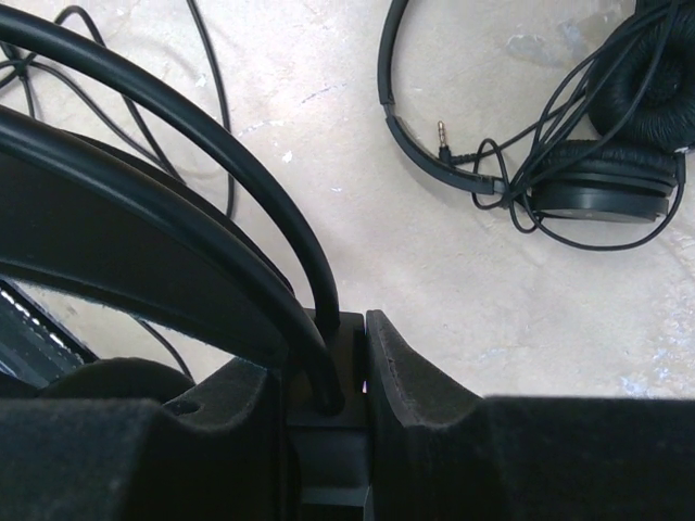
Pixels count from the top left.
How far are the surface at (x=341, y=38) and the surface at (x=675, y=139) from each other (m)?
0.180 meters
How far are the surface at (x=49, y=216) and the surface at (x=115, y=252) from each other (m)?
0.012 meters
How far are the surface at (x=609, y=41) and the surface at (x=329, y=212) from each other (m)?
0.175 meters
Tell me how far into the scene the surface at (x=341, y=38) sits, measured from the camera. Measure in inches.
10.8 inches
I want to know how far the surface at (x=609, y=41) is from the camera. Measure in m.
0.228 meters
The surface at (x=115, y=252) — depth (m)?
0.079 meters
